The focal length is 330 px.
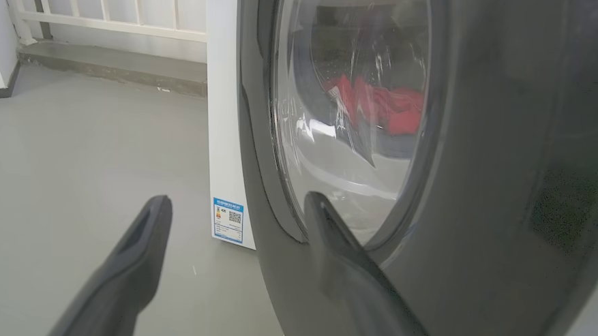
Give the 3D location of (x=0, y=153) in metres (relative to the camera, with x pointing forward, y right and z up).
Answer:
(0.806, -0.829, 0.040)

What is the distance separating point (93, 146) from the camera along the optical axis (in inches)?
35.82

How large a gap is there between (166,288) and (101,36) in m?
1.309

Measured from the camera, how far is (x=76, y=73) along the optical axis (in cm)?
132.1

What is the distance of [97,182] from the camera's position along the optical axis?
789 mm

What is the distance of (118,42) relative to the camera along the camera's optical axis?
139.2 cm

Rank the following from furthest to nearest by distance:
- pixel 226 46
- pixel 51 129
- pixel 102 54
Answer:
pixel 102 54
pixel 51 129
pixel 226 46

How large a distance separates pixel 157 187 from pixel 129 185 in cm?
7.1

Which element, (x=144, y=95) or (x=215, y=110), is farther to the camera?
(x=144, y=95)

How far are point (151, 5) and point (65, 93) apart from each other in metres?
0.484

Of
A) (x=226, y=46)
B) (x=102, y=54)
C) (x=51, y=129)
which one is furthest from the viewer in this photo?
(x=102, y=54)

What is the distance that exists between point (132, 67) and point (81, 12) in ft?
1.182

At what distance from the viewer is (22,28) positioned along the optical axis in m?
1.326

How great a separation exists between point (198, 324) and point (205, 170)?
45.1 centimetres

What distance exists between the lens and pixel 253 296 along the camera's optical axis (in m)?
0.631

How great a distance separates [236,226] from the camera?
0.666 meters

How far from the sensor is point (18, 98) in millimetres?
1085

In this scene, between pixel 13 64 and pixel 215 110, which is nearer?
pixel 215 110

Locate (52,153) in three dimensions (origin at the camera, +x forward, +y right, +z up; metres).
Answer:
(0.848, -0.694, 0.040)

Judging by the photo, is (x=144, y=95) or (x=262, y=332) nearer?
(x=262, y=332)

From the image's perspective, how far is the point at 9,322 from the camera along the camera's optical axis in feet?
1.550

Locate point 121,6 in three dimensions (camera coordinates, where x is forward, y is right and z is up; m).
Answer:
(1.265, -0.723, 0.664)

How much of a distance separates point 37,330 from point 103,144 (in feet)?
1.915
